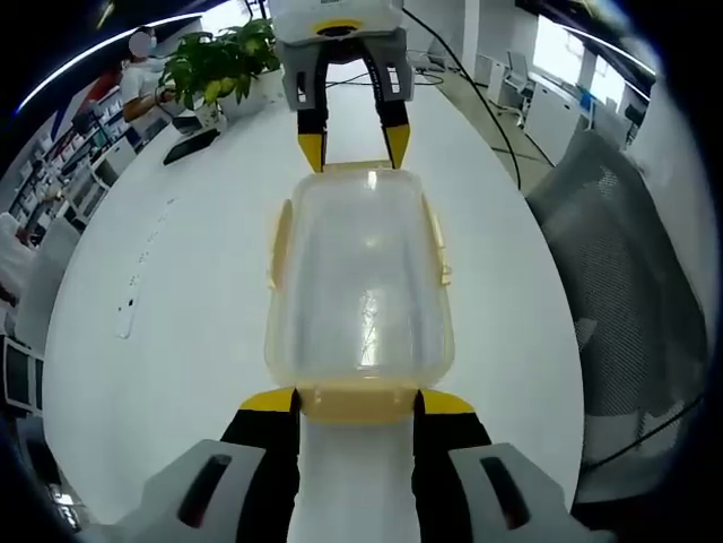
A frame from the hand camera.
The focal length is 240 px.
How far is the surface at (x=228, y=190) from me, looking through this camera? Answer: 319mm
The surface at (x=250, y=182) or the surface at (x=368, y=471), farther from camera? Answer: the surface at (x=250, y=182)
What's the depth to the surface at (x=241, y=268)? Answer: 245mm
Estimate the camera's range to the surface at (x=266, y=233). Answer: 267mm
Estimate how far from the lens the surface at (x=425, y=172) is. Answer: 306mm
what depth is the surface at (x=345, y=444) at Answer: 159mm
